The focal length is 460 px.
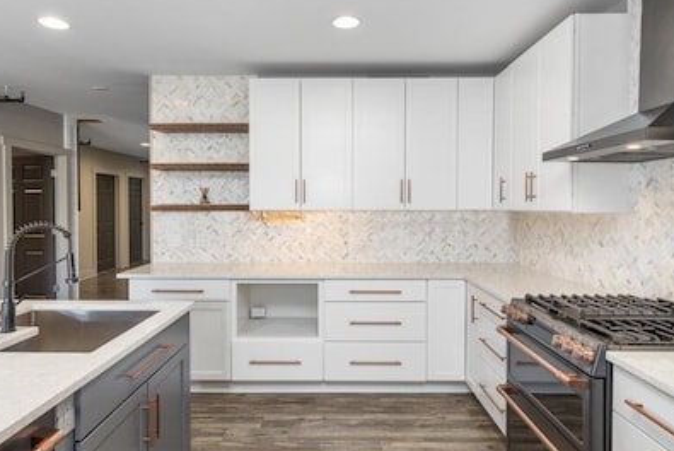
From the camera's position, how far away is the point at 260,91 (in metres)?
3.52

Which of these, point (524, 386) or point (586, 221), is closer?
point (524, 386)

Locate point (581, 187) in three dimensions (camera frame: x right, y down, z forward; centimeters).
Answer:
(128, -20, 242)

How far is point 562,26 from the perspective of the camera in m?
2.42

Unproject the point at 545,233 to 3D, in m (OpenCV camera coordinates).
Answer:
(1.55, 0.05, 3.44)

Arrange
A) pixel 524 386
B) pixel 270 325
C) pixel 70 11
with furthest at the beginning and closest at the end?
pixel 270 325 > pixel 70 11 > pixel 524 386

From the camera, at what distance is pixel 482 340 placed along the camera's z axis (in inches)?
120

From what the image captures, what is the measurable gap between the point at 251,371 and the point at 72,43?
2.62 m

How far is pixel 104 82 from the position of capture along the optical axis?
4119 millimetres

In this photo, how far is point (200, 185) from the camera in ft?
13.1

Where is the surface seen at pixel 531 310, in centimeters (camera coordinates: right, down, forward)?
(87, 38, 209)

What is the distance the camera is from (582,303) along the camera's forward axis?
2181 mm

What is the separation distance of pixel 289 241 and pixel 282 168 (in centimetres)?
73

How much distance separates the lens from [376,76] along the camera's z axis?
385 cm

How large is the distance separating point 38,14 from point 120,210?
7.86 m

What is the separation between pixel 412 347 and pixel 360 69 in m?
2.20

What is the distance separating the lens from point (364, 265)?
386cm

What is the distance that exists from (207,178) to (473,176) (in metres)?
2.24

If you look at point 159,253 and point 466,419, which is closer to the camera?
point 466,419

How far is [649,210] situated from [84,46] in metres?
3.63

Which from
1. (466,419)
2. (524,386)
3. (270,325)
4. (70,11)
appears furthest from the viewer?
(270,325)

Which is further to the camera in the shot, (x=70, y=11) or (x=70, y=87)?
(x=70, y=87)

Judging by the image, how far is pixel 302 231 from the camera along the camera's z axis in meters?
3.98
